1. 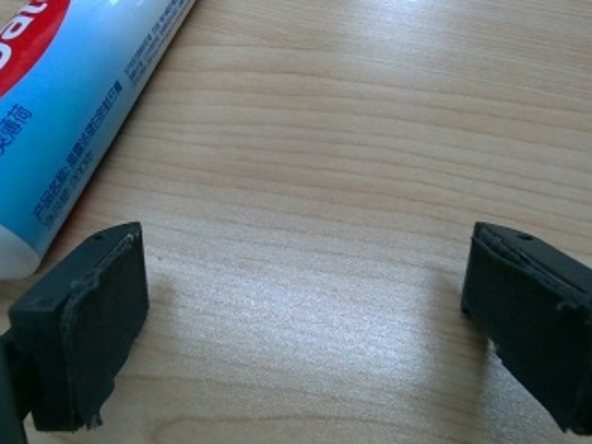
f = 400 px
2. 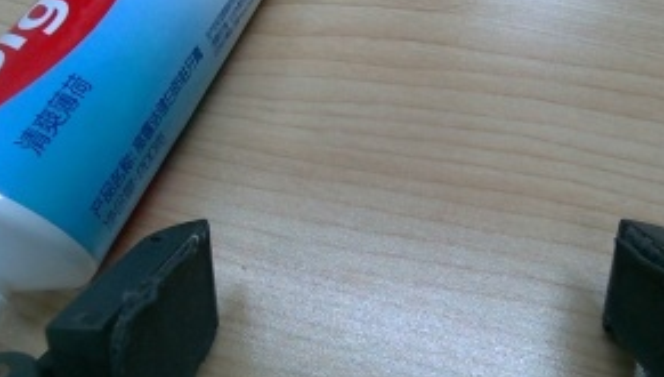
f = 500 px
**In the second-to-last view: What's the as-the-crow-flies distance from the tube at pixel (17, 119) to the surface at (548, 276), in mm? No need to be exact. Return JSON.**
{"answer_mm": 112}

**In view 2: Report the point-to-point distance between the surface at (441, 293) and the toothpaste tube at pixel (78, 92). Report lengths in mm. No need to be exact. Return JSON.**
{"answer_mm": 82}

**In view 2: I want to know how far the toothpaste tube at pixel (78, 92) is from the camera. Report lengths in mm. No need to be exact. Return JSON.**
{"answer_mm": 97}

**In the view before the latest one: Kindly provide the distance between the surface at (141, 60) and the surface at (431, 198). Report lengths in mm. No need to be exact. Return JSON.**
{"answer_mm": 98}

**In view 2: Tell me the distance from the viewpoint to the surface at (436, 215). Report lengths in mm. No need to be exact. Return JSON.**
{"answer_mm": 116}

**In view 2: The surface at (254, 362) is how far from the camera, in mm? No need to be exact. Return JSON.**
{"answer_mm": 102}

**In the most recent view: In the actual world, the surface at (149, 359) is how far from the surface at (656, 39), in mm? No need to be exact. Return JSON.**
{"answer_mm": 154}

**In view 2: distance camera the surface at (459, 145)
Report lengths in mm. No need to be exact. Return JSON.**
{"answer_mm": 125}

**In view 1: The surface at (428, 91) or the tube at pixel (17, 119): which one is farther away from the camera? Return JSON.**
{"answer": "surface at (428, 91)"}

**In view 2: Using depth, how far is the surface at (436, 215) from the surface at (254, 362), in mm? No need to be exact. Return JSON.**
{"answer_mm": 52}

